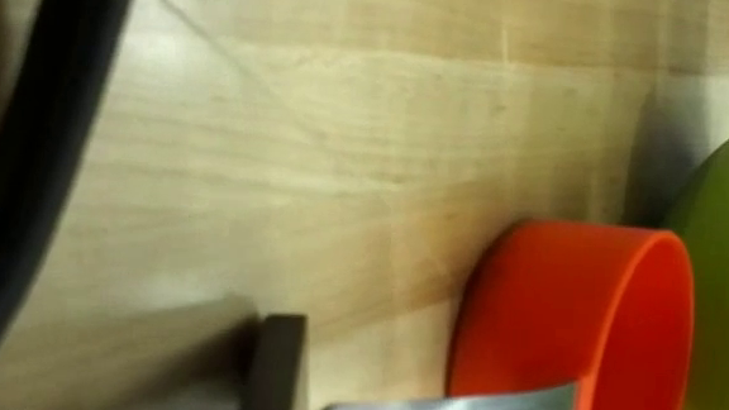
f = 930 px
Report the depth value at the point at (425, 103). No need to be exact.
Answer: Approximately 19 cm.
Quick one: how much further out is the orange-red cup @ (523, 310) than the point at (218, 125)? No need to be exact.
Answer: Approximately 6 cm.
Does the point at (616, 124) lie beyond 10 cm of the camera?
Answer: Yep.
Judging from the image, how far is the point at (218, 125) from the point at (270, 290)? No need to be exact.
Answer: Approximately 3 cm.
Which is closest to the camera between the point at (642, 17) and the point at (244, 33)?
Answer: The point at (244, 33).
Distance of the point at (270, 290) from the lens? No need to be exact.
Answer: Approximately 16 cm.
